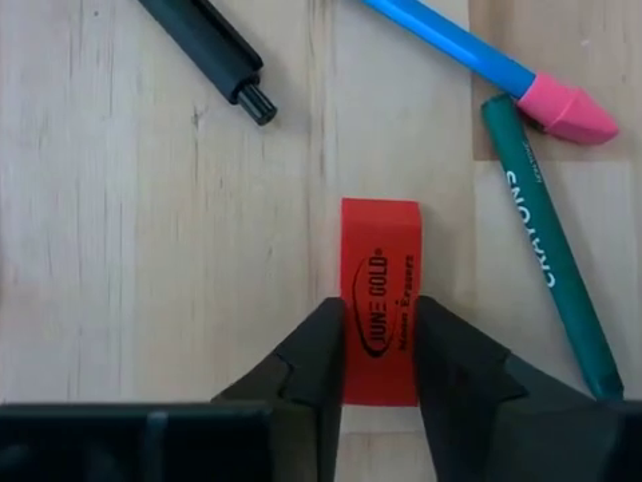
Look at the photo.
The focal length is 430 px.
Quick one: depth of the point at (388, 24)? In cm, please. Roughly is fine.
About 10 cm from the camera.

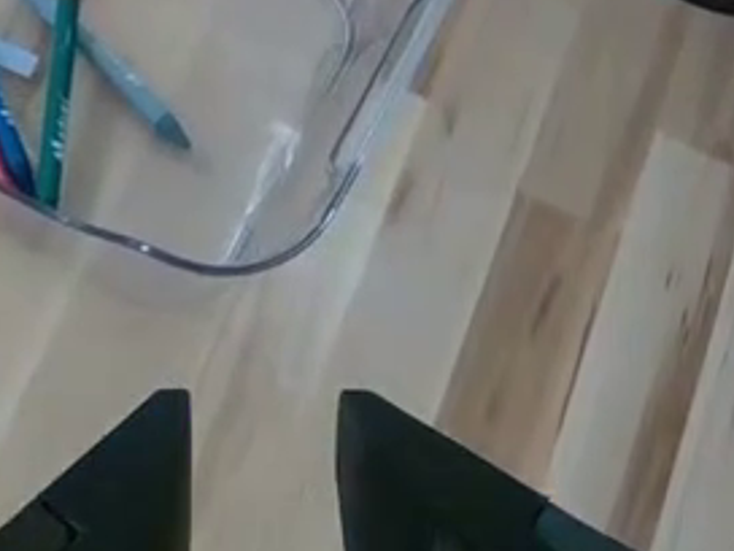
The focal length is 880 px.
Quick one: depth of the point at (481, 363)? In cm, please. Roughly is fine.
About 33 cm from the camera.

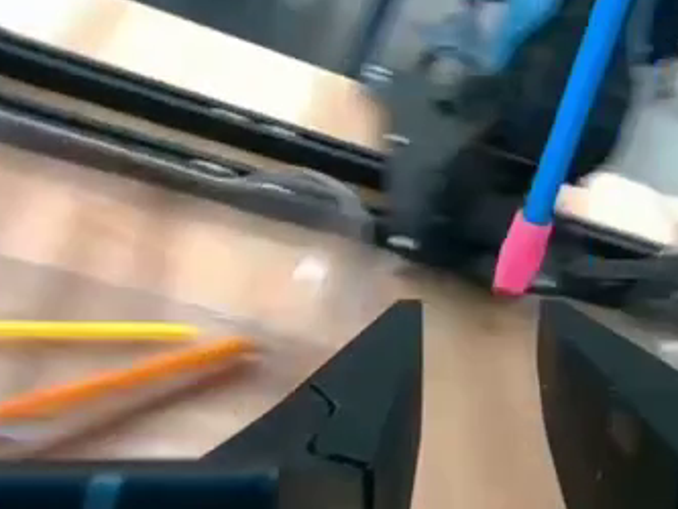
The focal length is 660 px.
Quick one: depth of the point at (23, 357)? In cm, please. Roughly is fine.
About 32 cm from the camera.

